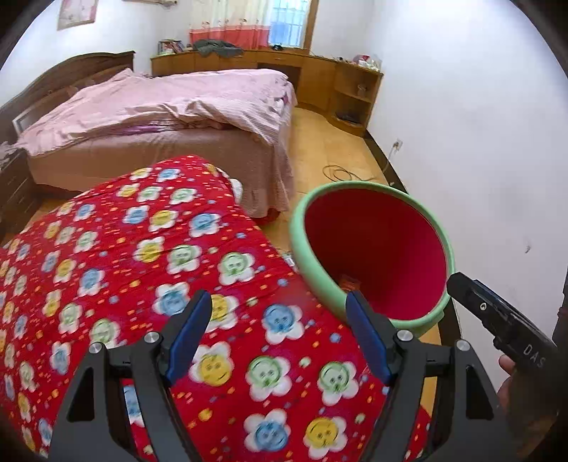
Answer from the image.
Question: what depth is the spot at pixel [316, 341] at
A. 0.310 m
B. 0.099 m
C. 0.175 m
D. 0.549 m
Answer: C

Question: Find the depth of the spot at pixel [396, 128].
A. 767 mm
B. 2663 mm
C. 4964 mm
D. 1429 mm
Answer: D

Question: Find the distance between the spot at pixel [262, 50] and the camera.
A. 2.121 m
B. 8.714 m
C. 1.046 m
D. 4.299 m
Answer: A

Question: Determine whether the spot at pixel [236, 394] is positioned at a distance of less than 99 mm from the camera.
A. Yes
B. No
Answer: B

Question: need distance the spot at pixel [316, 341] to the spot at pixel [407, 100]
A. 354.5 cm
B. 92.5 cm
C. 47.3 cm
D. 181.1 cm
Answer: D

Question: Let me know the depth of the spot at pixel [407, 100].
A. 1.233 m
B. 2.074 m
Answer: A

